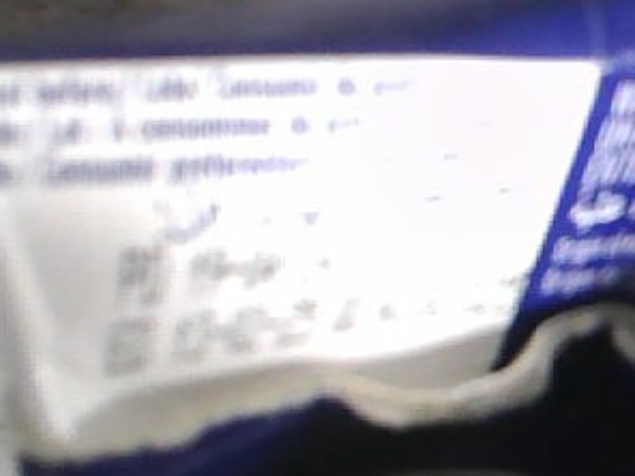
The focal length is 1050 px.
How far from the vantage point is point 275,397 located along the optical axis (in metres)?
0.07

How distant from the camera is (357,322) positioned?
2.77 inches

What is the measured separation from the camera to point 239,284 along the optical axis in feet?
0.21

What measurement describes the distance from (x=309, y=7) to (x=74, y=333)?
0.076 feet

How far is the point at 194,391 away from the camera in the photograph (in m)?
0.07

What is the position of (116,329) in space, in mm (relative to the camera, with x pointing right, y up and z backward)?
(-11, -5, -65)

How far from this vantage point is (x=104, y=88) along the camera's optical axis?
56mm

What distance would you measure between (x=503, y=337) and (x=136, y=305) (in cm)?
2.7

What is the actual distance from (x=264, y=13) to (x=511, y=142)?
1.7cm

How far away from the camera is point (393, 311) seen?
2.79 inches

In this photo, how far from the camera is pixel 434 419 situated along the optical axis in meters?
0.08

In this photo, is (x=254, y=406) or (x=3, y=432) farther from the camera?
(x=3, y=432)

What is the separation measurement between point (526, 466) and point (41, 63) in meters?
0.05

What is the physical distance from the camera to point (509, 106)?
0.209 feet

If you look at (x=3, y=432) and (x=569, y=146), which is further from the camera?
(x=3, y=432)

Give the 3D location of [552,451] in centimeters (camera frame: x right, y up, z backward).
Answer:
(1.8, -1.6, -8.2)

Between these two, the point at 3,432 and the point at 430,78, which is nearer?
the point at 430,78

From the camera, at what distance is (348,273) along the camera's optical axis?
0.222 feet

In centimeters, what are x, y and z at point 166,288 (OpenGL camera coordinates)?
(-0.9, -0.3, -6.4)
